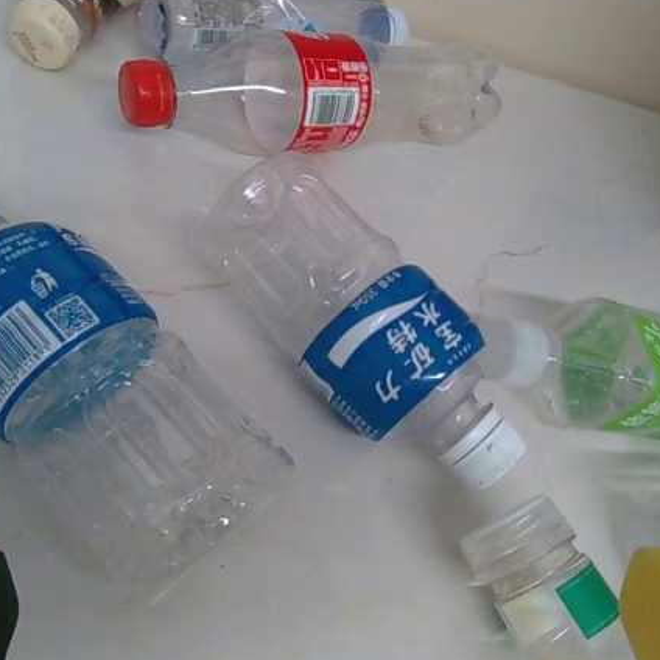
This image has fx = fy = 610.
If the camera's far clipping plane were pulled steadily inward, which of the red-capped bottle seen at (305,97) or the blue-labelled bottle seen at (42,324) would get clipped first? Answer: the red-capped bottle
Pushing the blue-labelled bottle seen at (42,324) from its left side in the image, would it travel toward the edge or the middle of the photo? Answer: the middle
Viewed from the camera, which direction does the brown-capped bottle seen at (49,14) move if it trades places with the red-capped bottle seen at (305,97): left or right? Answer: right
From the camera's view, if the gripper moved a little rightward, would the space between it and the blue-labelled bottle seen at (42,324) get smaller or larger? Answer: larger
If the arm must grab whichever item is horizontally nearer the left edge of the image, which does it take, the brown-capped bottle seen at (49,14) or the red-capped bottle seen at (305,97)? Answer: the brown-capped bottle
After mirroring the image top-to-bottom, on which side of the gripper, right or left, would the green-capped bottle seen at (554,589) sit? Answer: right
